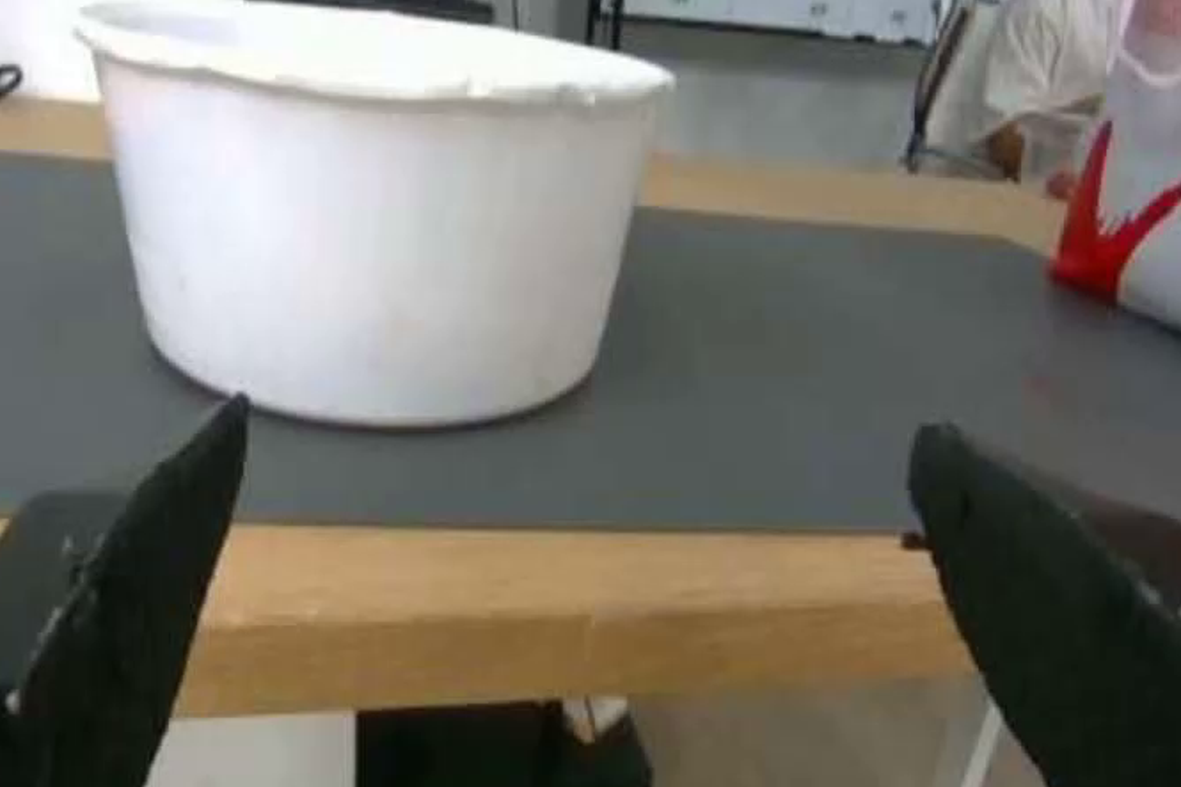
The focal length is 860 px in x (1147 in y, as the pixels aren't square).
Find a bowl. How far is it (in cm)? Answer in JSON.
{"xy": [368, 208], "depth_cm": 26.6}
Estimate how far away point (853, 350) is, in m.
0.430
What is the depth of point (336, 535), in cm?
26.0
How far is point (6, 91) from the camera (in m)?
0.748
